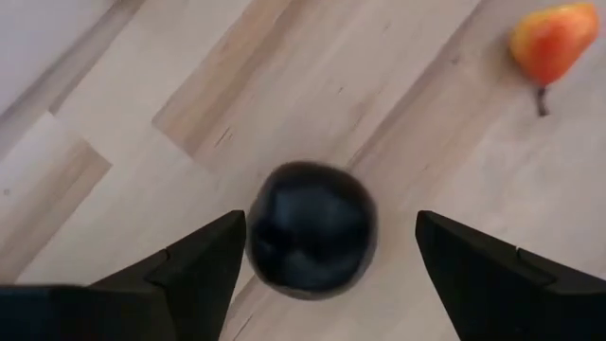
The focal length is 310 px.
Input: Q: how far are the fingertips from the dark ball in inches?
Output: 0.5 in
